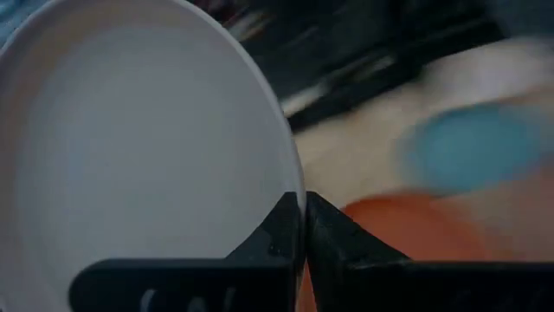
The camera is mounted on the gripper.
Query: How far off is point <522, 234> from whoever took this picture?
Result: 0.287 m
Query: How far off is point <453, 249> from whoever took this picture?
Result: 0.286 m
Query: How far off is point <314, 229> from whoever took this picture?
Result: 0.082 m
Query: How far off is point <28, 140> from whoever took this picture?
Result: 0.156 m
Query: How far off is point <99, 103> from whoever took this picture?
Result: 0.146 m
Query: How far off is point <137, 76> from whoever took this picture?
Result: 0.140 m
